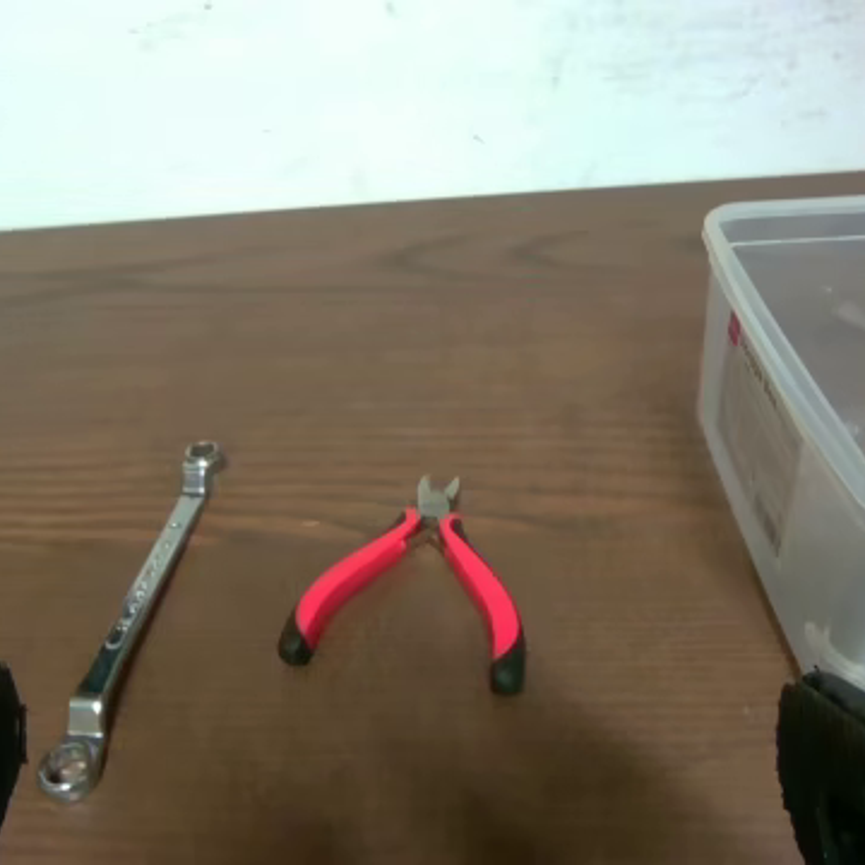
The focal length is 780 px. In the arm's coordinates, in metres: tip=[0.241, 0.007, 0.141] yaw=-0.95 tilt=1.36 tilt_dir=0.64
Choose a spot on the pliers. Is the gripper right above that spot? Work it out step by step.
Pliers: at (344, 580)
Where the gripper would land: below the image
Gap right in the image ≈ -0.031 m
Gap up in the image ≈ 0.145 m
Image right, in the arm's axes = (cos(yaw), sin(yaw)) = (cos(-0.95), sin(-0.95)) = (0.582, -0.813)
Image up, in the arm's axes = (-sin(yaw), cos(yaw)) = (0.813, 0.582)
Move = gap right × image right + gap up × image up = -0.031 × (0.582, -0.813) + 0.145 × (0.813, 0.582) = (0.100, 0.110) m
Goal = tip + move = (0.241, 0.007) + (0.100, 0.110) = (0.341, 0.117) m
Distance to move = √(0.100² + 0.110²) = 0.149 m
Lined up (within 0.02 m)? 0.149 ≥ 0.02, so no
